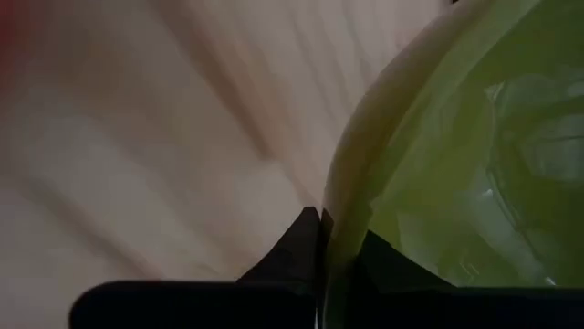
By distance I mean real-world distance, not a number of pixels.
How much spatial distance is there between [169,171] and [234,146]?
52 mm

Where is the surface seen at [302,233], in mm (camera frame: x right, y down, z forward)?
(2, 18, 81)

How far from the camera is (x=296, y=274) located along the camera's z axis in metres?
0.060

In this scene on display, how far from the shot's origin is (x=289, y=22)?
232 mm

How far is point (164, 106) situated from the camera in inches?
8.01

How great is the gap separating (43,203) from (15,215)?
0.015 metres

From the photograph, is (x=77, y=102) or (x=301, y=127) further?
(x=301, y=127)

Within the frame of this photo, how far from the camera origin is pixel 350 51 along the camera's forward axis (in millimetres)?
268

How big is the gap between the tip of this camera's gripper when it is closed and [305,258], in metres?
0.043

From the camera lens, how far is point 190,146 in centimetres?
22.0

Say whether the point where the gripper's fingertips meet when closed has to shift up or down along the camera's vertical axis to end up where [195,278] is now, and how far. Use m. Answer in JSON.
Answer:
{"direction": "down", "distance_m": 0.077}

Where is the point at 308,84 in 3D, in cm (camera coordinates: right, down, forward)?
(1.3, -7.0, 25.6)

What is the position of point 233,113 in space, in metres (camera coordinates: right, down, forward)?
(-0.047, -0.040, 0.229)

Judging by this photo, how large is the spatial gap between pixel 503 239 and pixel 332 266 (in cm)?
12.9

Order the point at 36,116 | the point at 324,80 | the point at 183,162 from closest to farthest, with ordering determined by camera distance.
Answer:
1. the point at 36,116
2. the point at 183,162
3. the point at 324,80

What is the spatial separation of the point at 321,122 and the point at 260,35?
0.092m

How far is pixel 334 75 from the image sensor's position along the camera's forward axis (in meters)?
0.266

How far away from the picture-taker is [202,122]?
21.9 centimetres

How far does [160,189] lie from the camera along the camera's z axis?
21.7 cm

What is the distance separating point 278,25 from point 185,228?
0.174 metres

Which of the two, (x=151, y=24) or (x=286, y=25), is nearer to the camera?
(x=151, y=24)

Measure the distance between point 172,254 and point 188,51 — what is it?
0.154 meters

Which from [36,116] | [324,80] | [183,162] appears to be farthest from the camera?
[324,80]

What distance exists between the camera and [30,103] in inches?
6.63

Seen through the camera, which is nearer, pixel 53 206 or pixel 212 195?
pixel 53 206

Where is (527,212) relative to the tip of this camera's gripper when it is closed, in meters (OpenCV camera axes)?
(0.112, 0.006, 0.045)

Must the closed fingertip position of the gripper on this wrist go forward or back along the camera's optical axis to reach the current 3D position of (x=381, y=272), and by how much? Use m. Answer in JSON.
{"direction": "back", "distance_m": 0.048}
